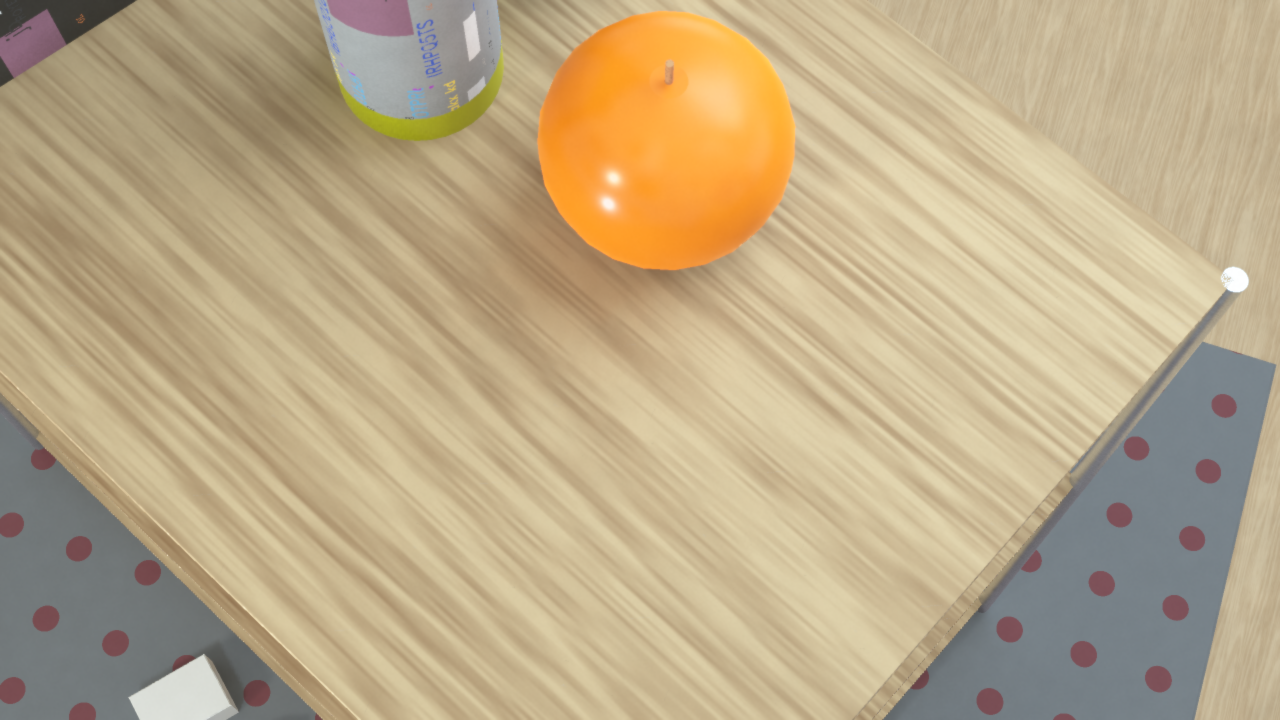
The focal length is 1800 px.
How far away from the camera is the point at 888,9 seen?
1.949m

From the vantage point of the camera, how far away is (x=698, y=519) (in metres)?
0.557

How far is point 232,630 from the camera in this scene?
38.67 inches

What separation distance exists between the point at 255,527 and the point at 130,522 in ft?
1.574

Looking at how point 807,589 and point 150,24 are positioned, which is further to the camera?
point 150,24

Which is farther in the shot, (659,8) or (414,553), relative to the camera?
(659,8)

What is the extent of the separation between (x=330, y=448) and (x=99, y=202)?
118 mm

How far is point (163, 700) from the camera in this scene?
962 millimetres

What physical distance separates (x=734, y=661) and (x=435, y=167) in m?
0.192

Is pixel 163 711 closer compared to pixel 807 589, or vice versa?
pixel 807 589

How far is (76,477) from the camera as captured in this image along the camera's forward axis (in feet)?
3.324

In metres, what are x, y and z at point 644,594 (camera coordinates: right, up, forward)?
(0.001, -0.071, 0.548)

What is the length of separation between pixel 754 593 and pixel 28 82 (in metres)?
0.299

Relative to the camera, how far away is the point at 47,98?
1.998ft

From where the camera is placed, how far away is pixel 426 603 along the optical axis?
54.7cm

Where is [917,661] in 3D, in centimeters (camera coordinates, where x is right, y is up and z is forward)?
(11.7, -12.7, 76.0)

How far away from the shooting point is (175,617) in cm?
100.0
